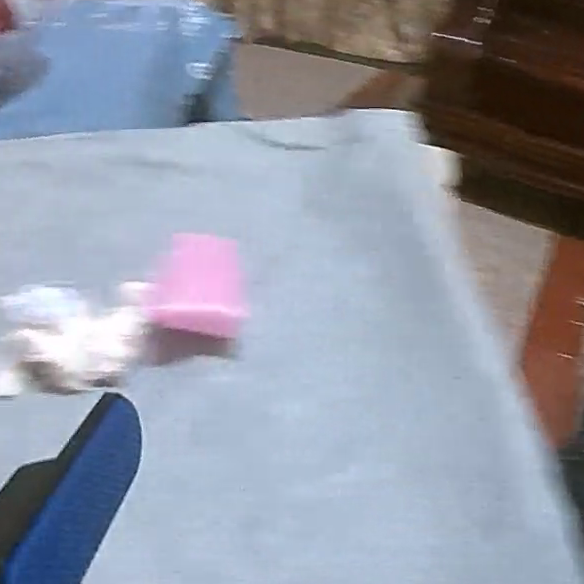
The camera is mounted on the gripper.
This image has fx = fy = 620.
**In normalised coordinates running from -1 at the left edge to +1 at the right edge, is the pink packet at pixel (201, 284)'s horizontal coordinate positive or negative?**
negative

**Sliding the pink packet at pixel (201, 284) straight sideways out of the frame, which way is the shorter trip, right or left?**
left

